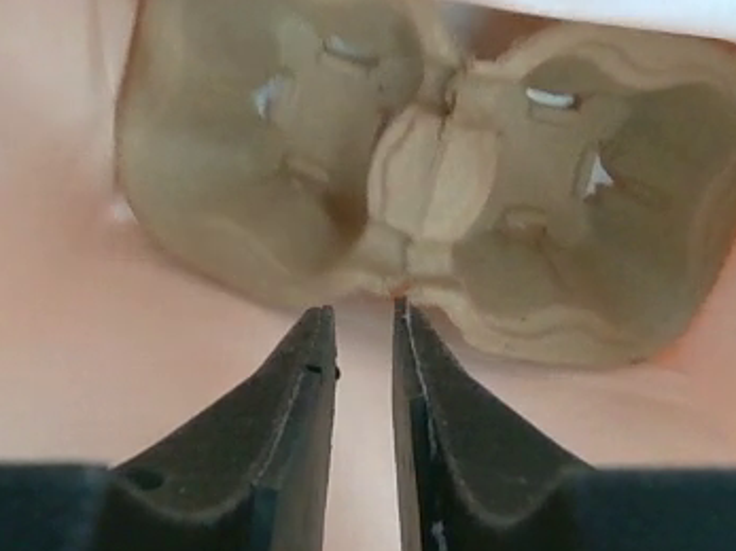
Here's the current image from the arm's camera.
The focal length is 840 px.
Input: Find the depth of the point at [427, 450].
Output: Approx. 8.9cm
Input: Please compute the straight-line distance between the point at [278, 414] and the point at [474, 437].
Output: Approx. 2.2cm
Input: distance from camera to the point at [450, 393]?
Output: Approx. 10.2cm
